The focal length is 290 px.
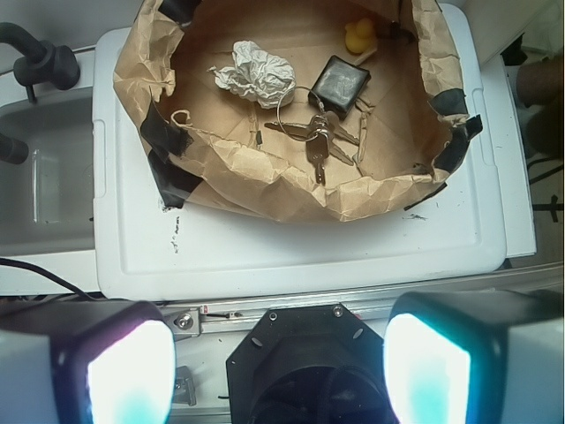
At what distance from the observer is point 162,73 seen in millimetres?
212

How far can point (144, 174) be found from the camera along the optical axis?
313 mm

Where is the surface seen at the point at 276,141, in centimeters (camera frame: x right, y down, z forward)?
(0.9, -7.7, 30.0)

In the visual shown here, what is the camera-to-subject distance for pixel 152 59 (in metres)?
0.206

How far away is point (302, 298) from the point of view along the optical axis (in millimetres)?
302

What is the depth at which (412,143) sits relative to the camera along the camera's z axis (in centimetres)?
28.8

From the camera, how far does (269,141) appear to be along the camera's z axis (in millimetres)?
300

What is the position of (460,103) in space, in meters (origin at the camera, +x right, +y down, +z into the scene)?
(0.130, -0.076, 0.189)

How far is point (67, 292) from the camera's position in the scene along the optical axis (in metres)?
0.325

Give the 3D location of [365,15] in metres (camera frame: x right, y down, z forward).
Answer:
(0.099, -0.206, 0.285)

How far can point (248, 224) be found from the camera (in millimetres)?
307

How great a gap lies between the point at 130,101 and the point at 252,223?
0.523ft

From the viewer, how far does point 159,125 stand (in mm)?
198
